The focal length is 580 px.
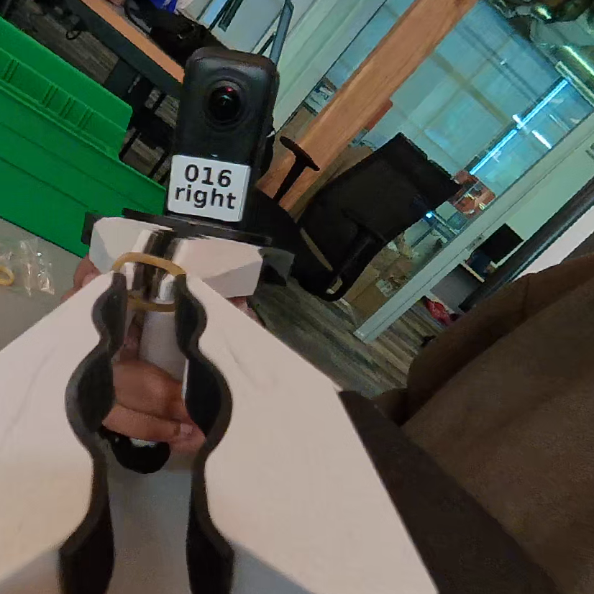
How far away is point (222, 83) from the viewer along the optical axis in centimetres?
27.4

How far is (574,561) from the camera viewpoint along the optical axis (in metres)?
0.233

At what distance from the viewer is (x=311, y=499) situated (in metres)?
0.077

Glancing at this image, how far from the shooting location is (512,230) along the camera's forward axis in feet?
15.372

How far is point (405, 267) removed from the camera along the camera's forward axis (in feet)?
15.633

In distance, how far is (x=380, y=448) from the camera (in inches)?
3.46
